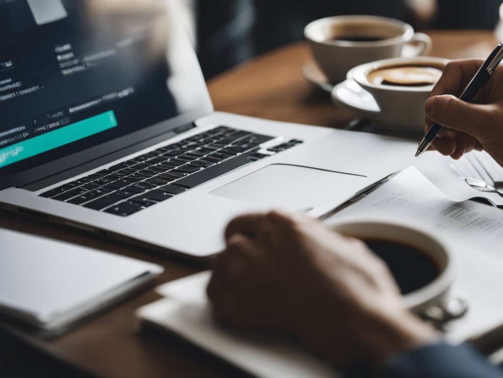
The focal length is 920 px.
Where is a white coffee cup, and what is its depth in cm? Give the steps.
Location: (362, 49)
Endpoints: (310, 46), (430, 38)
Span in the image = √((430 - 310)² + (46 - 38)²) = 120 px
Real span ≈ 13.8 cm
Depth = focal length · real span / span in the image = 920 · 13.8 / 120 = 105.8 cm
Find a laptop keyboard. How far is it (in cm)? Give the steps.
Location: (166, 172)
Endpoints: (41, 195), (298, 140)
Span in the image = √((298 - 41)² + (195 - 140)²) = 263 px
Real span ≈ 22.3 cm
Depth = focal length · real span / span in the image = 920 · 22.3 / 263 = 78.0 cm
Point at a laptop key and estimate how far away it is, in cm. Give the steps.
Location: (213, 172)
Endpoints: (177, 184), (248, 158)
Span in the image = √((248 - 177)² + (184 - 158)²) = 76 px
Real span ≈ 6.4 cm
Depth = focal length · real span / span in the image = 920 · 6.4 / 76 = 77.5 cm
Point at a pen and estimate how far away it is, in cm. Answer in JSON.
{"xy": [468, 89], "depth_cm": 78.9}
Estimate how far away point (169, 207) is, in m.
0.717
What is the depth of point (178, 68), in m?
0.888
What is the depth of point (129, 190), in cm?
74.3
